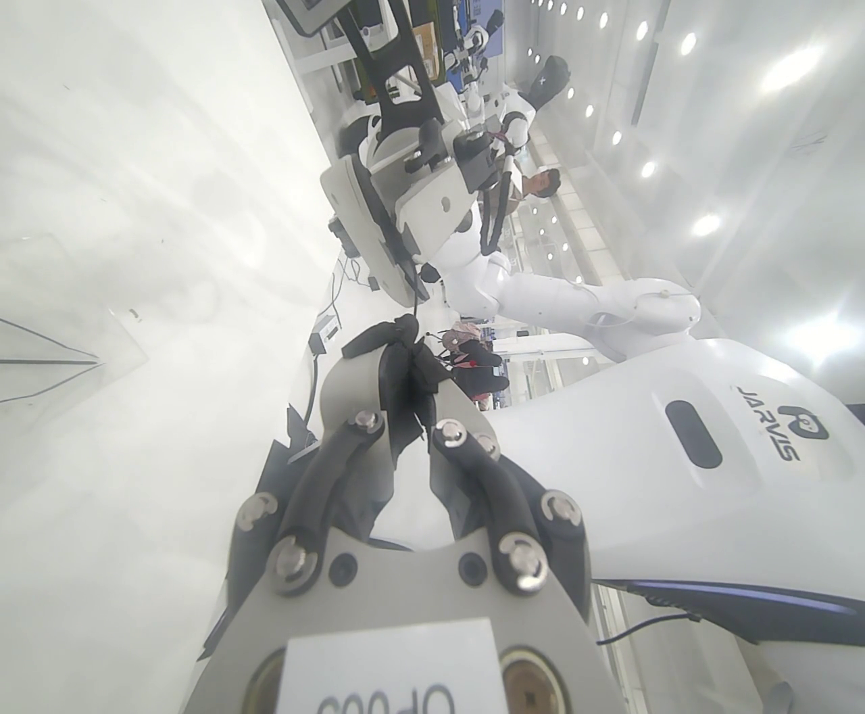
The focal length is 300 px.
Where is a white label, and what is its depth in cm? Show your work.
Position in the image: (440, 668)
Opposite edges: (284, 666), (499, 666)
Span in pixels = 499 − 284 = 215 px
Physical span ≈ 3.3 cm
Distance = focal length × physical span / span in pixels = 300 × 3.3 / 215 = 4.6 cm
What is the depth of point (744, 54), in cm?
330.7
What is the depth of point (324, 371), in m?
1.74
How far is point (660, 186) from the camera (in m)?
4.53
